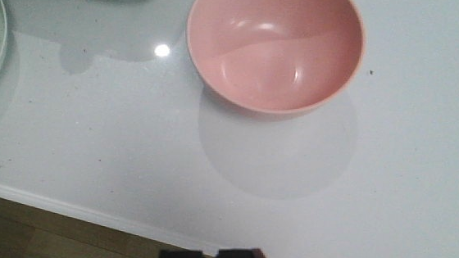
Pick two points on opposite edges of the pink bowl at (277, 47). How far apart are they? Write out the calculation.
Real size ≈ 13.0 cm
Edge pixels: (188, 48), (362, 48)
Apparent size = 362 - 188 = 174 px
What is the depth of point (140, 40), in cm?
37.2
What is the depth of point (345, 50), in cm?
31.9
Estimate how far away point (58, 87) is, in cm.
35.6
